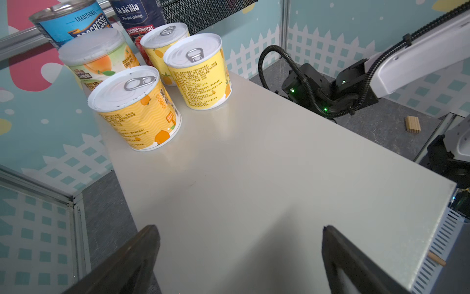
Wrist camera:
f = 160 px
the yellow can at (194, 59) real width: 7 cm
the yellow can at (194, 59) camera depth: 19 cm
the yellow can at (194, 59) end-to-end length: 10 cm
